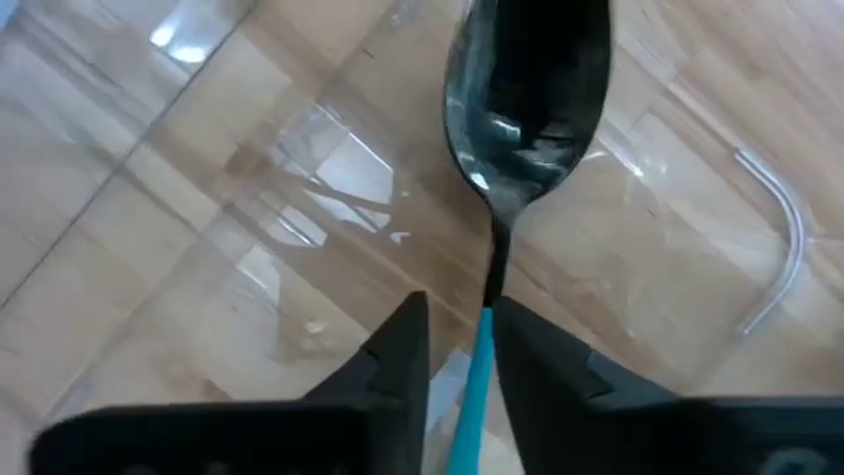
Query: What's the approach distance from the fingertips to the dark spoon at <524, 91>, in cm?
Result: 1.6 cm
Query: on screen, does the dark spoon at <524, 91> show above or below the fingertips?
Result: Above
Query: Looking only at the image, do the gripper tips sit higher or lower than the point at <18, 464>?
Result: Higher
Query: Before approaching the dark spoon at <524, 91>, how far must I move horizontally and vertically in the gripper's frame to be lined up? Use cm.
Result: Right 1.3 cm / up 5.2 cm
